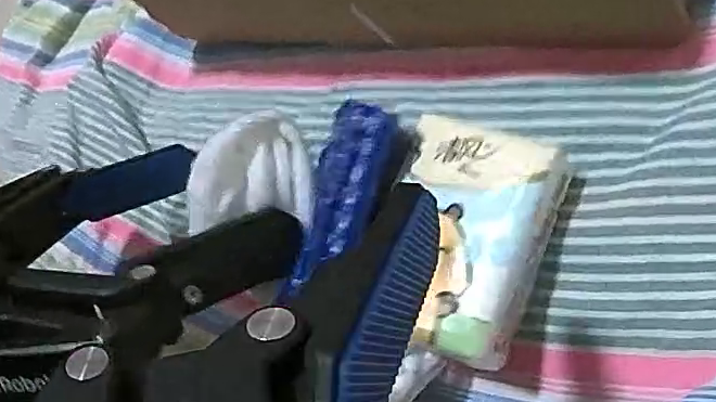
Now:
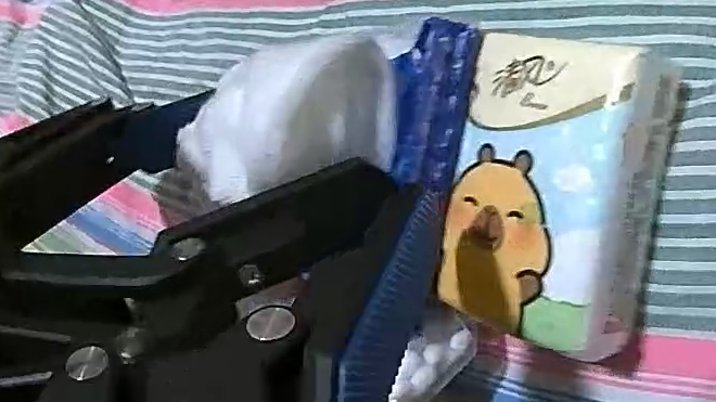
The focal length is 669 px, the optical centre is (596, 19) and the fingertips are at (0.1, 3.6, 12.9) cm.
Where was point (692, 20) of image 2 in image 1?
[628, 105]
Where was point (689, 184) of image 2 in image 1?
[628, 231]
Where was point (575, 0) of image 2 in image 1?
[537, 90]
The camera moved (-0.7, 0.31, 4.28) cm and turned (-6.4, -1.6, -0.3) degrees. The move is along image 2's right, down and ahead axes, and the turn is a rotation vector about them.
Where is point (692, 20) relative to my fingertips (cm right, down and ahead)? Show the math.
In image 1: (628, 105)
Lens distortion: small
With the camera's turn undone = (628, 105) rotated by (6.4, 1.6, 0.3) degrees = (646, 30)
Shift in x = 646 - 692 = -46 px
Pixels from centre = 646 - 596 = 50 px
Depth = (focal length * move right - pixels from centre * move ahead) / shift = (669 * (-0.7) - 50 * 4.28) / (-46) = (-468.3 - 214) / (-46) = -682.3 / (-46) = 14.8 cm
Right of the camera = (x - centre x) * depth / focal length = (692 - 596) * 14.8 / 669 = 2.1 cm
Down from the camera = (y - centre y) * depth / focal length = (20 - 19) * 14.8 / 669 = 0.0 cm
Offset = (right, down, depth) - fingertips = (2.1, 0.0, 14.8) - (0.1, 3.6, 12.9) = (2.0, -3.6, 1.9) cm
Is that point where the fingertips would close? no
